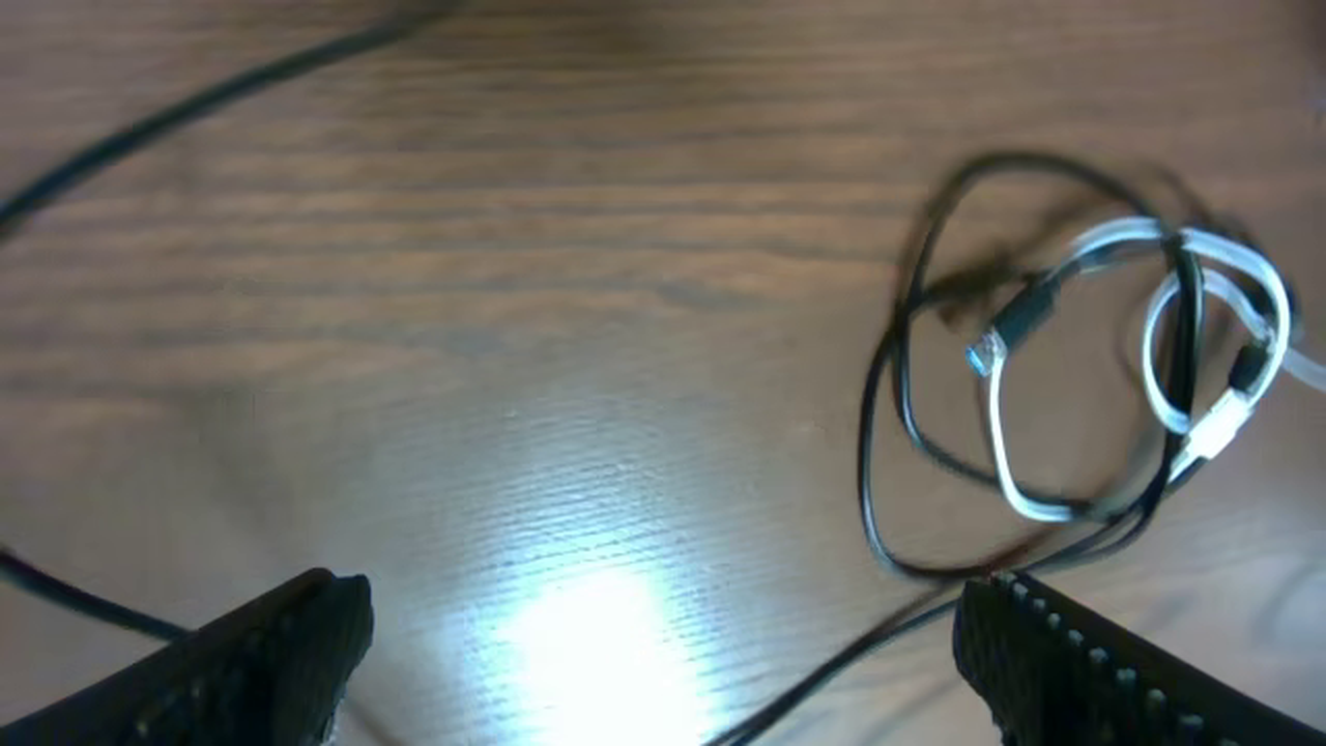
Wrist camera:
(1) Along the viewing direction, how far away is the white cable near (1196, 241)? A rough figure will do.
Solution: Approx. 0.30 metres
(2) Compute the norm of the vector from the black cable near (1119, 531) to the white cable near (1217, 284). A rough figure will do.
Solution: Approx. 0.12 metres
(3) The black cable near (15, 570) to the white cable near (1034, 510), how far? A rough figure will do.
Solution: Approx. 0.38 metres
